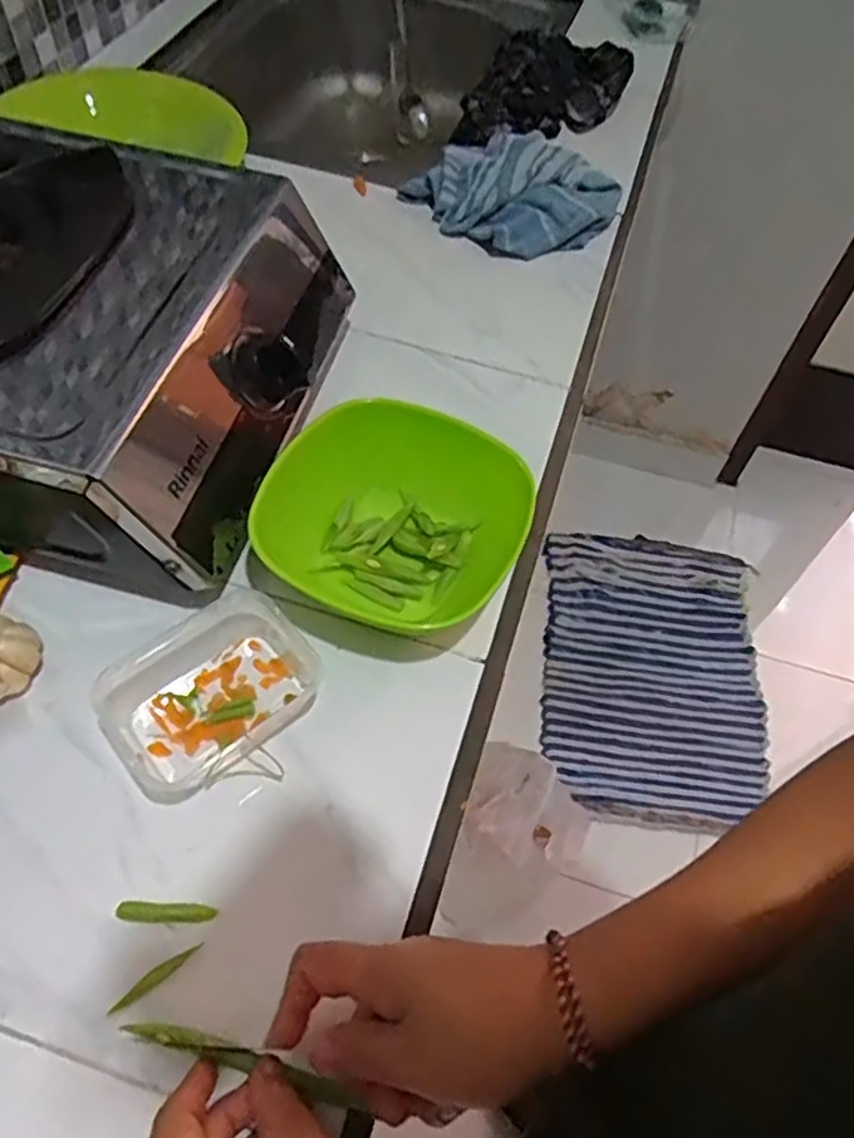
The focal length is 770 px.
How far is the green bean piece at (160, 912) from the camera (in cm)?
37.1
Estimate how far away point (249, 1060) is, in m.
0.33
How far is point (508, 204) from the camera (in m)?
0.67
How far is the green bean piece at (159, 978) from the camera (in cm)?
35.6
